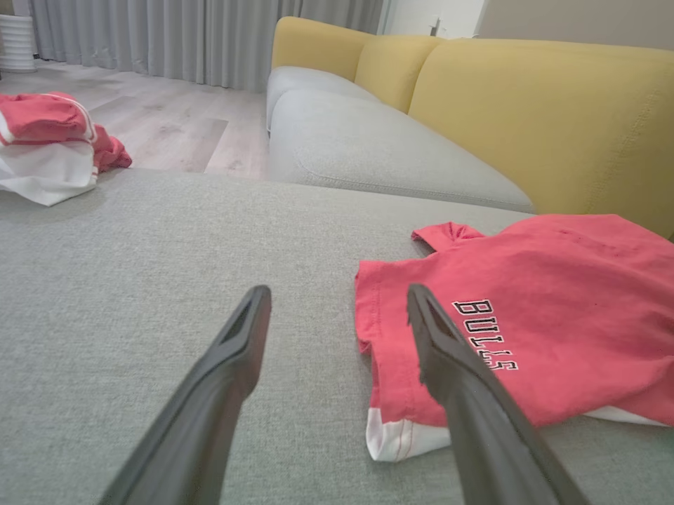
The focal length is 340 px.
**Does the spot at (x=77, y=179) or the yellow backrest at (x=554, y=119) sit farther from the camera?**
the yellow backrest at (x=554, y=119)

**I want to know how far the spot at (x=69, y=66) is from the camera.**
2.91m

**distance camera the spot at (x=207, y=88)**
3.08m

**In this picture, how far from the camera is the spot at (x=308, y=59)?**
2.60m

